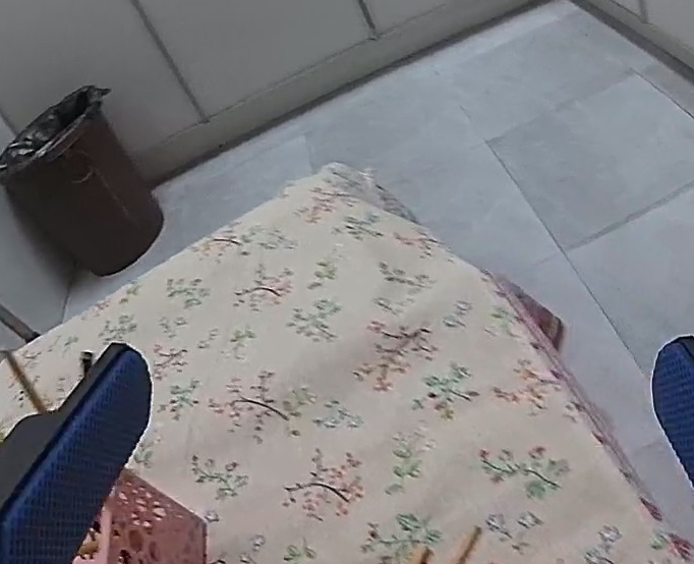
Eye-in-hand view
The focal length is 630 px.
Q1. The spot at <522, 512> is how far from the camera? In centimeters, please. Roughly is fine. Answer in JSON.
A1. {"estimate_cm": 33}

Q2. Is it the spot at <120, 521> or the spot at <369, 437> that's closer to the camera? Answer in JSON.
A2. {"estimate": "spot at <120, 521>"}

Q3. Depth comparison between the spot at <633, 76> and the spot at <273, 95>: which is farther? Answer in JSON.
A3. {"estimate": "spot at <273, 95>"}

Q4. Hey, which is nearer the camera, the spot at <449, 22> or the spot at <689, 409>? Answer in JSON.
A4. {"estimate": "spot at <689, 409>"}

